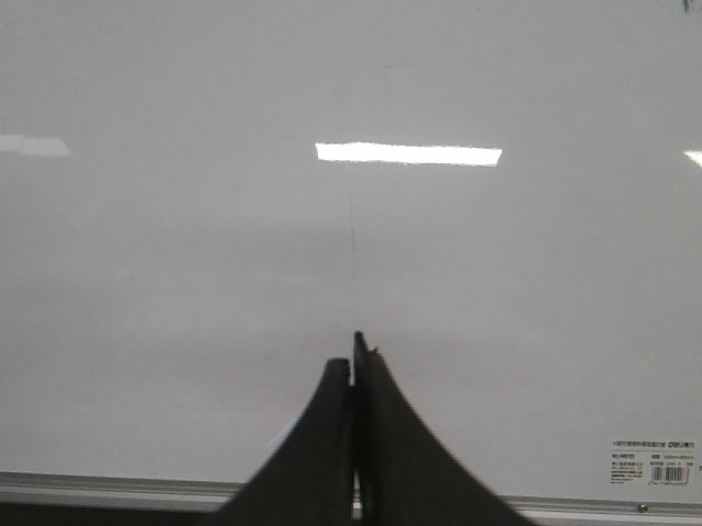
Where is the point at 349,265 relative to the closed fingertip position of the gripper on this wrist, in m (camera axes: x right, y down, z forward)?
(-0.002, -0.023, 0.195)

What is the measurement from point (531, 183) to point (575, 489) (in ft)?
0.626

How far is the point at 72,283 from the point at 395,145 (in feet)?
0.668

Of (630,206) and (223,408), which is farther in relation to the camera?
(223,408)

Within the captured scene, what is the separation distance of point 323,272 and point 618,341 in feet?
0.578

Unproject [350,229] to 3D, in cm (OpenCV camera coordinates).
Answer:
(0.2, -1.2, 30.9)

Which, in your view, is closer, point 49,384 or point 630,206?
point 630,206

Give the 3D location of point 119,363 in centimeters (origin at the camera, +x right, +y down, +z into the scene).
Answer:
(-13.6, 6.7, 32.5)

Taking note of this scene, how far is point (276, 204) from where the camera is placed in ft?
1.010

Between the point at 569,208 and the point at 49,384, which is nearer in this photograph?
the point at 569,208

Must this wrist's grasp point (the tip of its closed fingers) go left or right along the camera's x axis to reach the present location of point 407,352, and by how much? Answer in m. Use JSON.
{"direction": "right", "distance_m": 0.033}

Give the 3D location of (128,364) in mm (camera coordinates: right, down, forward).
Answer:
(-130, 68, 325)

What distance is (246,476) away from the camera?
0.338 metres

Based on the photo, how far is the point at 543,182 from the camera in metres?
0.304

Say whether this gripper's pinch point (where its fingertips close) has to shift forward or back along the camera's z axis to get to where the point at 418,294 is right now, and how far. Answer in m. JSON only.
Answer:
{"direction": "forward", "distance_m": 0.197}

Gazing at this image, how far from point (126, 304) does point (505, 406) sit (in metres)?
0.232

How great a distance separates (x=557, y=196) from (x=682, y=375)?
0.428ft

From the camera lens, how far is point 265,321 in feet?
1.039

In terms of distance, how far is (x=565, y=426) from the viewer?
0.325 metres

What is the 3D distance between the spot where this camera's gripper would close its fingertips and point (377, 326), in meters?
0.201

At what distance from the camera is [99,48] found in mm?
302

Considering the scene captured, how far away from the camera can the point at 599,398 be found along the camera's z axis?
12.68 inches

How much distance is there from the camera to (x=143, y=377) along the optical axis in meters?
0.326

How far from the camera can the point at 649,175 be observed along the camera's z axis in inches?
11.89

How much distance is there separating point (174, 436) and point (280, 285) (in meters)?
0.115
